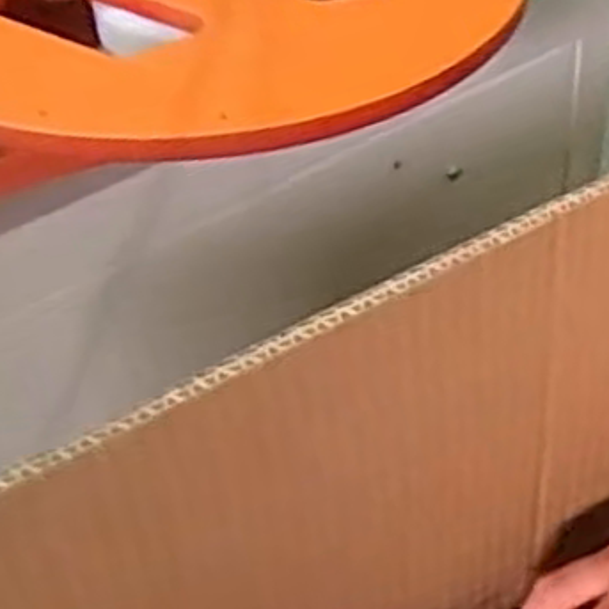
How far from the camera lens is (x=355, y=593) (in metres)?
0.422

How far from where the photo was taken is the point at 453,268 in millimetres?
363

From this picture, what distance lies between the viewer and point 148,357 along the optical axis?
0.659m

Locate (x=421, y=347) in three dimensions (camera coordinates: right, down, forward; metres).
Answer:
(0.036, 0.013, 0.371)

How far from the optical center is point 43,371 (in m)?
0.621

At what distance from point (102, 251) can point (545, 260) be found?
0.951 feet

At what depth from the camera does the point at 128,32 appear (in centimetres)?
49.4

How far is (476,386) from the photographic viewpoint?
1.316 feet

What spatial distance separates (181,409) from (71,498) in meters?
0.035

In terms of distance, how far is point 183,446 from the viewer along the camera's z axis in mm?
337

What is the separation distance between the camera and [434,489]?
16.44 inches

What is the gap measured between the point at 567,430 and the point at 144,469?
178 mm

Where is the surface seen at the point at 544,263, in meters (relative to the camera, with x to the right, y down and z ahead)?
(0.076, -0.013, 0.382)

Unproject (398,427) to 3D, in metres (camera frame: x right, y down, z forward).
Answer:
(0.030, 0.038, 0.388)

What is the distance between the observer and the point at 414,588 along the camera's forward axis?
442mm
